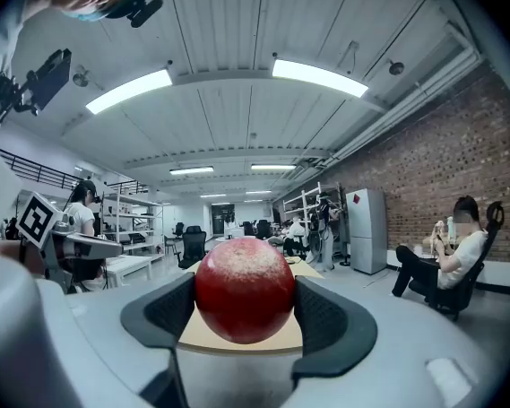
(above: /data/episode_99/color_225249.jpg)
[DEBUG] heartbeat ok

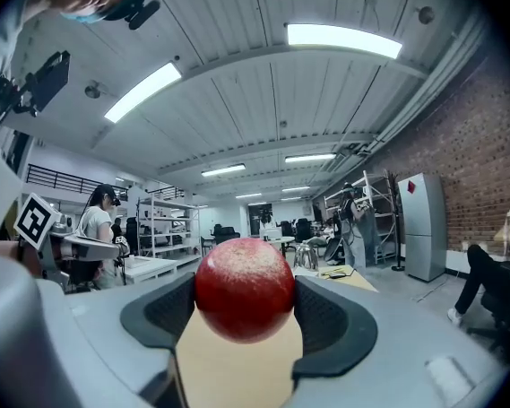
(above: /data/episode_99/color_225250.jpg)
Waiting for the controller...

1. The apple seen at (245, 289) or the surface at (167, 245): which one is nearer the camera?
the apple seen at (245, 289)
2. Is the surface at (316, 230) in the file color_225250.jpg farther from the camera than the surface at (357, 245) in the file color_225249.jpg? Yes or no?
yes
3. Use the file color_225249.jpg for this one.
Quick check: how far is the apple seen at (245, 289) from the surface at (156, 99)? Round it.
8ft
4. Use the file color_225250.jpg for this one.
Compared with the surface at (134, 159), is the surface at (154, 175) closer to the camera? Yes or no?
no
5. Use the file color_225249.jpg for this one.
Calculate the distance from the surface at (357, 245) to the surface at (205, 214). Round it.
16ft
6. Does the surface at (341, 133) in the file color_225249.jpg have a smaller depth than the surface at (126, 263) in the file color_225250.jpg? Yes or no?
no
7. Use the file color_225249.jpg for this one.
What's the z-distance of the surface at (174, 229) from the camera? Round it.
15ft
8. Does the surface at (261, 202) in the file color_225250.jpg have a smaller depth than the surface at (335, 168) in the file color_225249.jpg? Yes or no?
no
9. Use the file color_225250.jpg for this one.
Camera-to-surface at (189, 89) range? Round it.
4ft
